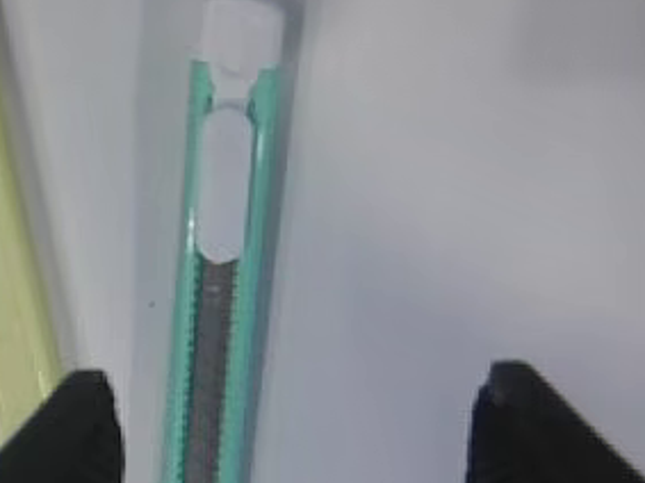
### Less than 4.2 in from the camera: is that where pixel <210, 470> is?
No.

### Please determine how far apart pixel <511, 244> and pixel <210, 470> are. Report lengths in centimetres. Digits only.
7.2

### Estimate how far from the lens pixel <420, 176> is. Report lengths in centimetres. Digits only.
20.9

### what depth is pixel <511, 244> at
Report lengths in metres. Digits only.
0.213

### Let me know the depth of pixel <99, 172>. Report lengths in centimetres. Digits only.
20.8

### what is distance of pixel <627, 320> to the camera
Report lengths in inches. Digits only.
8.5

